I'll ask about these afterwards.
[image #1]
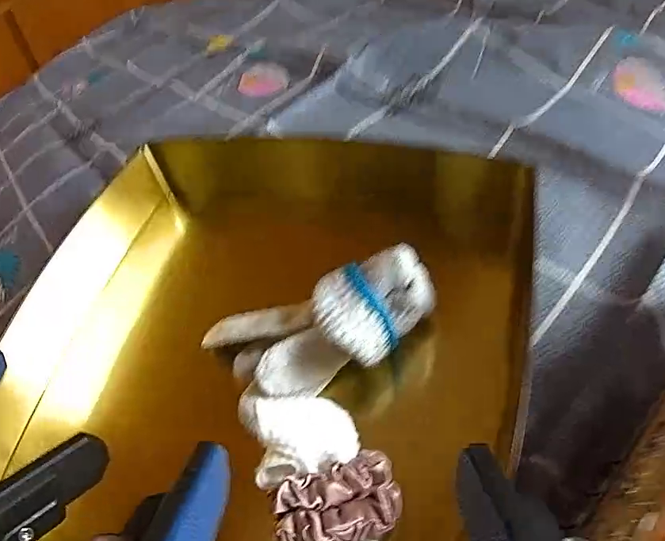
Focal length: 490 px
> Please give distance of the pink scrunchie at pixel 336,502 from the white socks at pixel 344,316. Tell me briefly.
roughly 8.6 cm
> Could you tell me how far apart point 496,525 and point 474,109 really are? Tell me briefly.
Roughly 35.5 cm.
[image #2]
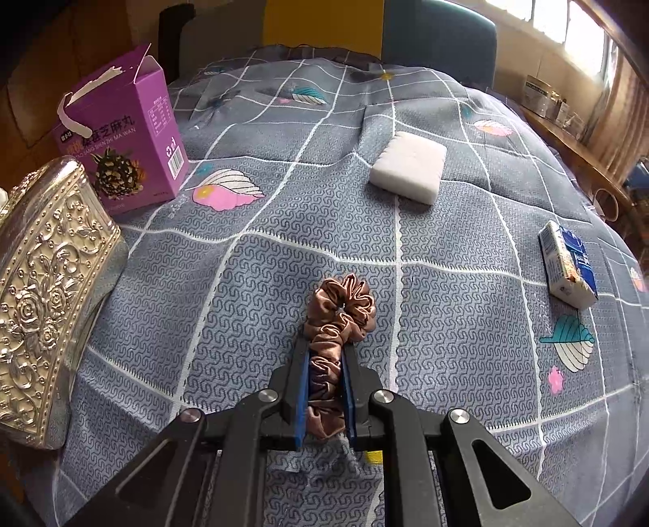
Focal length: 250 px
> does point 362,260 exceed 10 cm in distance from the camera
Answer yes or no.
yes
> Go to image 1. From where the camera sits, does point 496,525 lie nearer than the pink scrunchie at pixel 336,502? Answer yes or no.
yes
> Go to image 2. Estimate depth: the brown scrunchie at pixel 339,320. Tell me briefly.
The camera is 11.6 cm from the brown scrunchie at pixel 339,320.
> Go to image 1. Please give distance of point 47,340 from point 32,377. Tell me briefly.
Somewhere around 2.7 cm.
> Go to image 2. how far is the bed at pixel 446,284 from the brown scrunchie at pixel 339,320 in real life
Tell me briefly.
Straight line: 7.9 cm.
